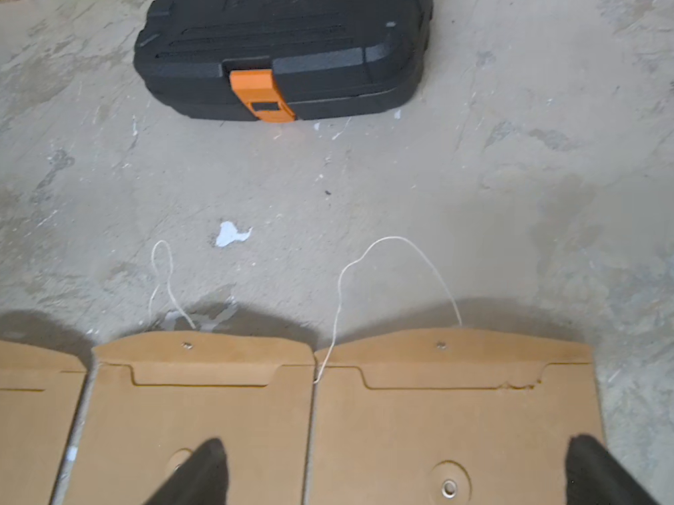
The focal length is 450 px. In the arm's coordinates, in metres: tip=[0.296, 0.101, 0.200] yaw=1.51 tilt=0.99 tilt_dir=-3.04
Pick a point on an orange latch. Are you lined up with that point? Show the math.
Orange latch: at (252, 84)
Spot straight below the gripper: (473, 470)
Gap right in the picture ≈ -0.149 m
Gap up in the picture ≈ 0.249 m
Picture right, in the arm's axes = (cos(yaw), sin(yaw)) = (cos(1.51), sin(1.51)) = (0.061, 0.998)
Picture up, in the arm's axes = (-sin(yaw), cos(yaw)) = (-0.998, 0.061)
Move = gap right × picture right + gap up × picture up = -0.149 × (0.061, 0.998) + 0.249 × (-0.998, 0.061) = (-0.258, -0.134) m
Goal = tip + move = (0.296, 0.101) + (-0.258, -0.134) = (0.038, -0.033) m
Length of the move = √((-0.258)² + (-0.134)²) = 0.291 m
Lined up (within 0.02 m)? 0.291 ≥ 0.02, so no
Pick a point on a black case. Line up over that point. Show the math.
Black case: at (319, 9)
Spot straight below the gripper: (473, 470)
Gap right in the picture ≈ -0.091 m
Gap up in the picture ≈ 0.295 m
Picture right, in the arm's axes = (cos(yaw), sin(yaw)) = (cos(1.51), sin(1.51)) = (0.061, 0.998)
Picture up, in the arm's axes = (-sin(yaw), cos(yaw)) = (-0.998, 0.061)
Move = gap right × picture right + gap up × picture up = -0.091 × (0.061, 0.998) + 0.295 × (-0.998, 0.061) = (-0.300, -0.073) m
Goal = tip + move = (0.296, 0.101) + (-0.300, -0.073) = (-0.004, 0.028) m
Length of the move = √((-0.300)² + (-0.073)²) = 0.309 m
Lined up before the move (within 0.02 m)? 0.309 ≥ 0.02, so no
